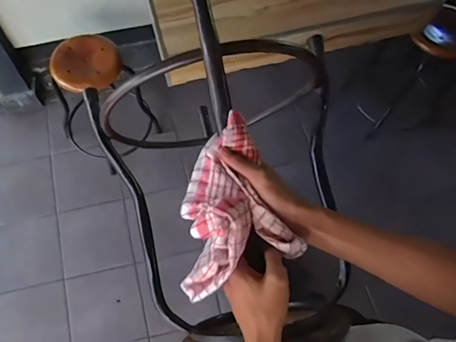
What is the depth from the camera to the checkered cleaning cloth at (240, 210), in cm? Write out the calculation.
Edges: (229, 111), (301, 255)
Physical size parallel to the image plane: about 19.9 cm
Apparent size = sqrt((301 - 229)^2 + (255 - 111)^2) = 161 px
Focal length: about 380 px
Depth = focal length * physical size / apparent size = 380 * 19.9 / 161 = 47.0 cm
